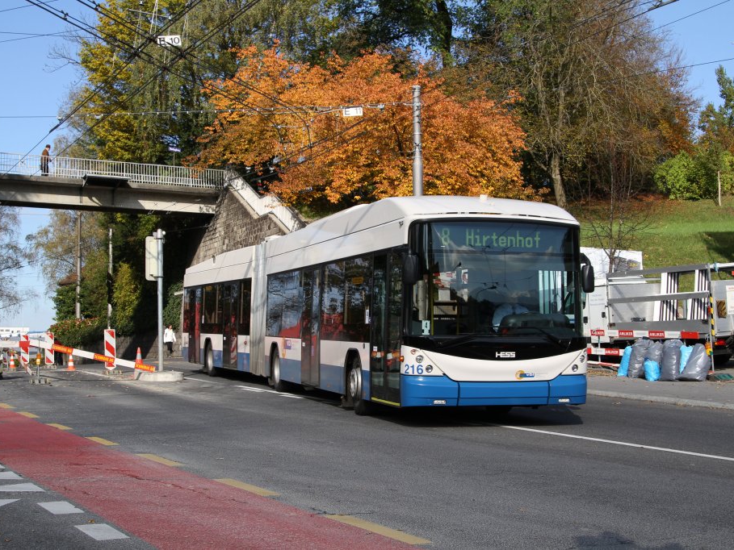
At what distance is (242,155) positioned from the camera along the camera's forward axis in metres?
40.6

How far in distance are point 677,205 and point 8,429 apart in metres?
50.8

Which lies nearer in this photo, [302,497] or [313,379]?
[302,497]

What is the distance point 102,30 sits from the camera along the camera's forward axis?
54511mm

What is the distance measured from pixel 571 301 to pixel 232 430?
16.7 ft

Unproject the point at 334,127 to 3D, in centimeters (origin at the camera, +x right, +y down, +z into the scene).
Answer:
(-123, -562, 3500)

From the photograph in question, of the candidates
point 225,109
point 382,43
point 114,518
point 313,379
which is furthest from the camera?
point 382,43

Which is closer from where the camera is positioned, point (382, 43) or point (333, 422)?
point (333, 422)

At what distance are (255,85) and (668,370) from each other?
24.2 meters

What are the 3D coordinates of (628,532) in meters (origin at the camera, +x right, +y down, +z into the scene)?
(1.81, 1.79, 6.37)

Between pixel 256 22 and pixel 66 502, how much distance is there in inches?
1691

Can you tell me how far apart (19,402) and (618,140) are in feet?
106

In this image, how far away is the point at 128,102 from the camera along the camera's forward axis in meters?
51.6

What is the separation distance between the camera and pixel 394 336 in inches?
514

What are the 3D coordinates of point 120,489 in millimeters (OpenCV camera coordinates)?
(-2152, 1873, 8021)

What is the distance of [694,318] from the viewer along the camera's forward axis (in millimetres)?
21854

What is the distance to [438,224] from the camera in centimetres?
1272

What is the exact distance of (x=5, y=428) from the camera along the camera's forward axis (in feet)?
43.0

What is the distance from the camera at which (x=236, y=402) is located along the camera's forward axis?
17.5m

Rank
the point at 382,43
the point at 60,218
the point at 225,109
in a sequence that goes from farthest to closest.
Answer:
the point at 60,218 → the point at 382,43 → the point at 225,109

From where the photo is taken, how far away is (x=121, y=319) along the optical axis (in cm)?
5439

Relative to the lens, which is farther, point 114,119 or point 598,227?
point 114,119

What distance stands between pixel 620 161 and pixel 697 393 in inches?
1026
